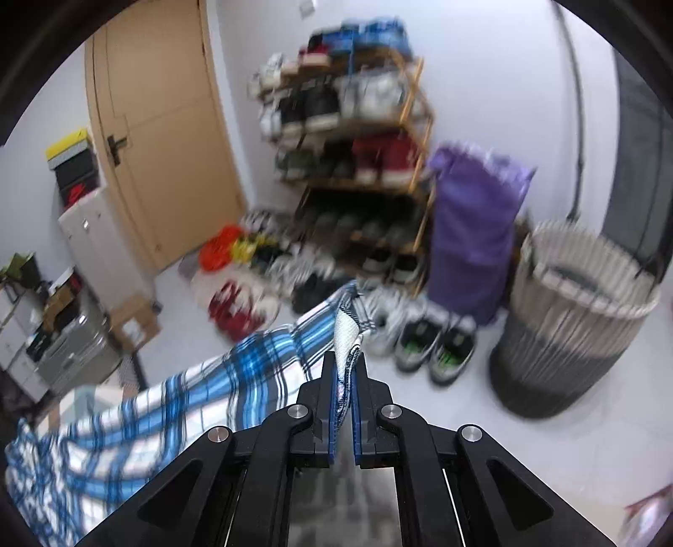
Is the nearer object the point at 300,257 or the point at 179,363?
the point at 179,363

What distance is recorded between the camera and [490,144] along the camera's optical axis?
0.64 metres

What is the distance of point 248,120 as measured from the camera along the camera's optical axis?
52.83 inches

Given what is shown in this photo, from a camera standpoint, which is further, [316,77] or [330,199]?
[330,199]

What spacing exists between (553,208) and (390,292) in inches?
25.81

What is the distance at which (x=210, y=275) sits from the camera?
1308 millimetres

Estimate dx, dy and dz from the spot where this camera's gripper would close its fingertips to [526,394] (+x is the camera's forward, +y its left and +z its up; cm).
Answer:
(39.5, -47.2, -22.8)

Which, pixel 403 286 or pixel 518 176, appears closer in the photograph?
pixel 518 176

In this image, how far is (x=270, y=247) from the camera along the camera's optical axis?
1.25m

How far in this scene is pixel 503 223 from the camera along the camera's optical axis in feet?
1.79

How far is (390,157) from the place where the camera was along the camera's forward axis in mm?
675

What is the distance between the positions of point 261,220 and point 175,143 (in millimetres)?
848

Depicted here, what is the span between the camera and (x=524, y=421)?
0.55 m

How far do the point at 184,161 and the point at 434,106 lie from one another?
1.54 meters

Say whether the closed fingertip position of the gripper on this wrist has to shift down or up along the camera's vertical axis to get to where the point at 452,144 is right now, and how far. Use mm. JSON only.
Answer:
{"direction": "up", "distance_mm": 418}

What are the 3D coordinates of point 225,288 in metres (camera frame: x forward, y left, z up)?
(0.928, 0.467, 0.017)

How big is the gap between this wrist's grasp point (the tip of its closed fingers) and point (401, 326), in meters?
0.70

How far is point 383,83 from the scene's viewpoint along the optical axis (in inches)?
20.89

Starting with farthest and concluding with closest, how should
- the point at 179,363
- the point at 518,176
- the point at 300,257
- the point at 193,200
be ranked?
1. the point at 193,200
2. the point at 300,257
3. the point at 179,363
4. the point at 518,176

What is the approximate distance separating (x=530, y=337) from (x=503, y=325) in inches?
15.71

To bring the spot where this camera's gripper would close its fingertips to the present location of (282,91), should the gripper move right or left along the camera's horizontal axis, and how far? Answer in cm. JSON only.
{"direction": "left", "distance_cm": 23.5}

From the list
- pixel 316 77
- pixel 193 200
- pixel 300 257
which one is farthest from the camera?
pixel 193 200

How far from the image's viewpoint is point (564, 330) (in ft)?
1.20

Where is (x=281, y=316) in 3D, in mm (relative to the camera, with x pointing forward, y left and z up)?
(993, 255, -91)

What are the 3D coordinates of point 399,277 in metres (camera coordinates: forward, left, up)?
(0.954, -0.199, 0.057)

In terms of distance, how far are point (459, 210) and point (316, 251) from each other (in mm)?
717

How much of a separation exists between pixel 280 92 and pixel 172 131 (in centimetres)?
102.8
